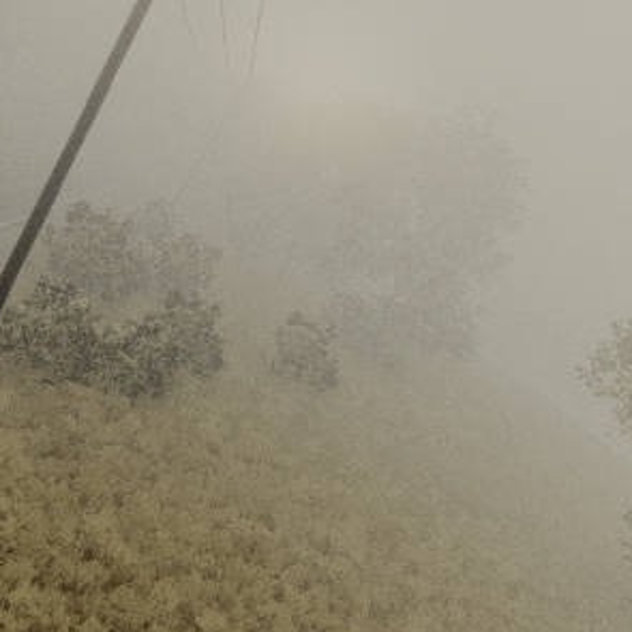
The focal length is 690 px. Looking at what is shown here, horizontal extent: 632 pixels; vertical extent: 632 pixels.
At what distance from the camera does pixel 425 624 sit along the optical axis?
15.4 m

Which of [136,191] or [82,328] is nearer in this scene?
[82,328]

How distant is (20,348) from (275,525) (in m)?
7.93

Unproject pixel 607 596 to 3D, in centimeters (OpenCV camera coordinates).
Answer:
(842, 787, 2156)

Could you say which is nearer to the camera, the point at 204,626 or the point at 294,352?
the point at 204,626

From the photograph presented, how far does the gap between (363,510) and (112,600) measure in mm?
8427

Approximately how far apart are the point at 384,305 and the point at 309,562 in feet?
84.1

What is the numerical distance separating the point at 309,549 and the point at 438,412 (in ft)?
59.5

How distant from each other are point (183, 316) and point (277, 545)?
9.41 meters

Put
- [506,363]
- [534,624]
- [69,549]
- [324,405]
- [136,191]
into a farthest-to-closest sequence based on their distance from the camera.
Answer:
[506,363], [136,191], [324,405], [534,624], [69,549]

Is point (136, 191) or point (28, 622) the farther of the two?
point (136, 191)

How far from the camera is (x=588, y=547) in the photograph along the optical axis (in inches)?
956

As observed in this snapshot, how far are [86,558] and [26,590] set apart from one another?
1.86 meters

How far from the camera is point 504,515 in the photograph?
2411 cm

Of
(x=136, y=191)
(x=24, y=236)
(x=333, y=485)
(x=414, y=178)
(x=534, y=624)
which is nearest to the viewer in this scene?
(x=24, y=236)

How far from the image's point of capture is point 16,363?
18.2 m

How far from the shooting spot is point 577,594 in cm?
1991

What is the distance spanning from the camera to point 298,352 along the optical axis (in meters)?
28.4

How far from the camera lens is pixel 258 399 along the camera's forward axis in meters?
23.7

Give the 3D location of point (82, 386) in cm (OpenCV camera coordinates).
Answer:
(-596, 166, 1791)
